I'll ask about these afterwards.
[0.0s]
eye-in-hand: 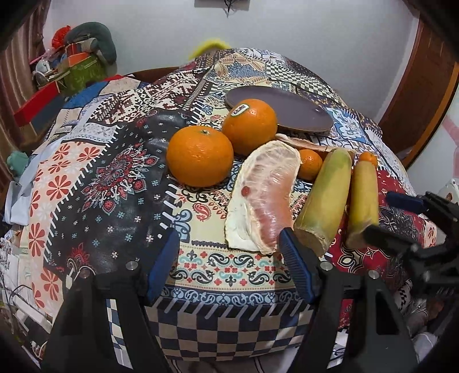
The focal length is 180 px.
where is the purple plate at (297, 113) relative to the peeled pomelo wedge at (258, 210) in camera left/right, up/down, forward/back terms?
10.2 cm to the right / 15.2 cm up / 15.7 cm forward
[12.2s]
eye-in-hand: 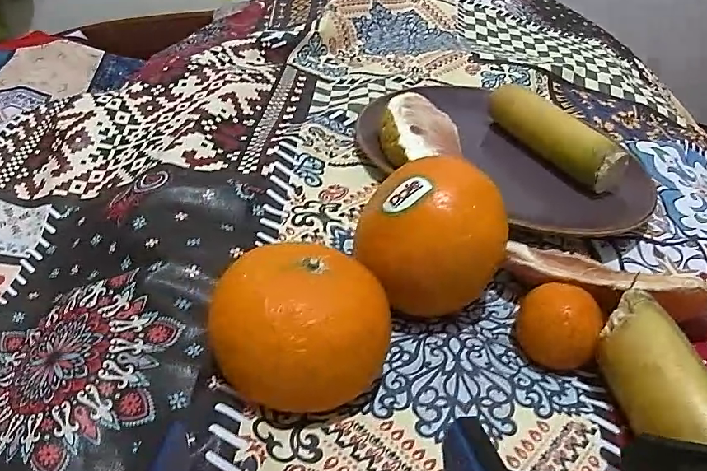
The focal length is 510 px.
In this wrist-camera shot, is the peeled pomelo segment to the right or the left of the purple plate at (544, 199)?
right
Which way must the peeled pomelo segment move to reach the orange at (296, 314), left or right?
left
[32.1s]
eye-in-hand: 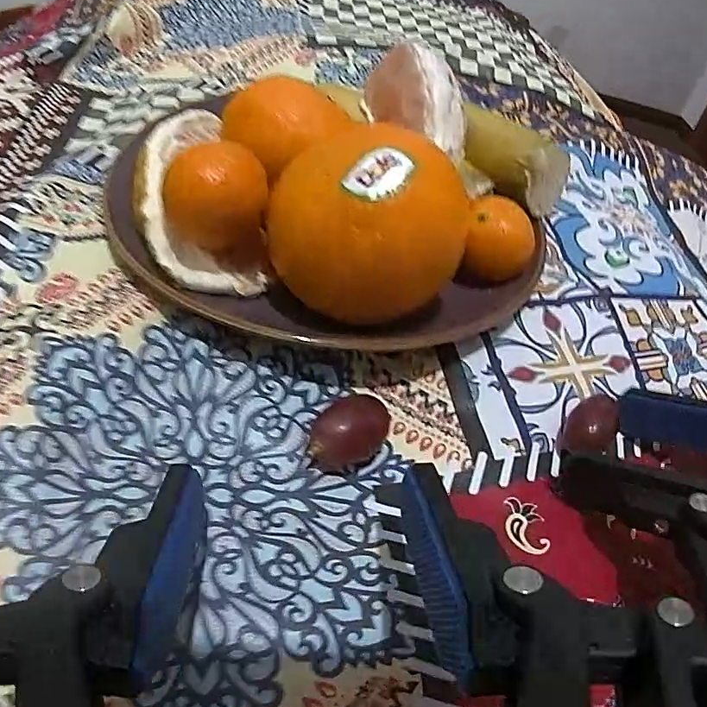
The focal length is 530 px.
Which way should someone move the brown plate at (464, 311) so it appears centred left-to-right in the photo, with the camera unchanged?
left
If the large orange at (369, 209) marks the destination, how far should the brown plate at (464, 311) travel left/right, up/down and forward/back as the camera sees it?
3.9 cm to the left / 2.5 cm up / 4.2 cm back
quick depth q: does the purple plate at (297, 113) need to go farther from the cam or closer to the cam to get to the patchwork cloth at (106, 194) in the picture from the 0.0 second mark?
closer
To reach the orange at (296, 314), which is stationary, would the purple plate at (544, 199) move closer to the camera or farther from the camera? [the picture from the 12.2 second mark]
closer
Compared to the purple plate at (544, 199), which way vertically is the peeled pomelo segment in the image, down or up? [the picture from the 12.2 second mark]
down
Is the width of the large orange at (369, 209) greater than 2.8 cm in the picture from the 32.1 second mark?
yep
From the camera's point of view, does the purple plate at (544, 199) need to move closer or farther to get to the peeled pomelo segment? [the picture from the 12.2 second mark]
closer
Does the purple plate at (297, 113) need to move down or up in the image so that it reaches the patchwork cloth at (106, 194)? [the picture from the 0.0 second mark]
down
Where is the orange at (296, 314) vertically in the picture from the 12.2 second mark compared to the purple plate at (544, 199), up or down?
down
